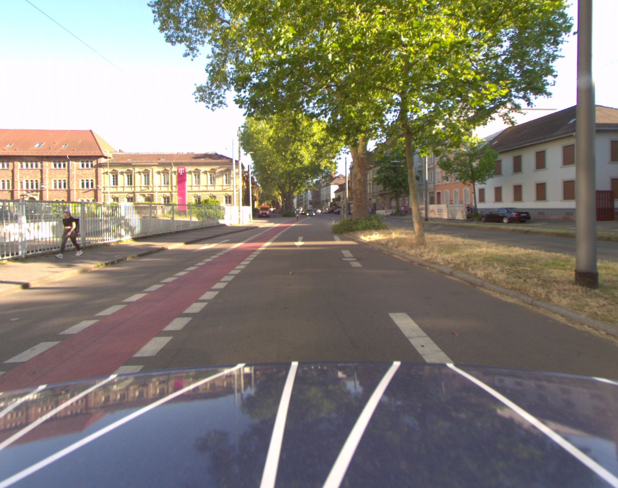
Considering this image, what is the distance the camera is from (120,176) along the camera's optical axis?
51.1 metres

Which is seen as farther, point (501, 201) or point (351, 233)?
point (501, 201)

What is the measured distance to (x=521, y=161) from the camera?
3332cm

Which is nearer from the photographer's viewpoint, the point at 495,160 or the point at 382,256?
the point at 382,256

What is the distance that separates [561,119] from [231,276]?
39.7m

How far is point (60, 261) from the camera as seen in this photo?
982cm

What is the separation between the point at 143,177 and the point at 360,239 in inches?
1996

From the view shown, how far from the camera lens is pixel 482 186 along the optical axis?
3953 centimetres

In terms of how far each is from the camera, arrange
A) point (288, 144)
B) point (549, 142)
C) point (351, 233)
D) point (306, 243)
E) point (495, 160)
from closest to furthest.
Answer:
point (306, 243) < point (351, 233) < point (288, 144) < point (549, 142) < point (495, 160)

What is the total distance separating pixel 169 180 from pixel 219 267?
186 ft

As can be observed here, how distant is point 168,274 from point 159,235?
34.4 ft

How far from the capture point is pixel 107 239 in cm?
1590

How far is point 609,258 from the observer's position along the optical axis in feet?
32.6

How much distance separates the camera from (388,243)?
11803 millimetres

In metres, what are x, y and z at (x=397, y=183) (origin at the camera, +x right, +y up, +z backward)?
(15.02, 10.44, -51.70)

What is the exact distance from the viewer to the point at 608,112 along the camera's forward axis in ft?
96.1

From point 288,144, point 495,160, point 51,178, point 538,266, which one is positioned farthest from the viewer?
point 51,178

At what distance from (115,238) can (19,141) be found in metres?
56.3

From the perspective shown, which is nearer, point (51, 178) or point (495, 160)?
point (495, 160)

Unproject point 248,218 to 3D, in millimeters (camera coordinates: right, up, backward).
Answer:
(-7117, 3047, -34902)

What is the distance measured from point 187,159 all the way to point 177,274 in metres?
51.5

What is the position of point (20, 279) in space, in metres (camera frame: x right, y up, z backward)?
(-7.38, -0.89, -7.50)

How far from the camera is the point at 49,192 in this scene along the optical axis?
49862 mm
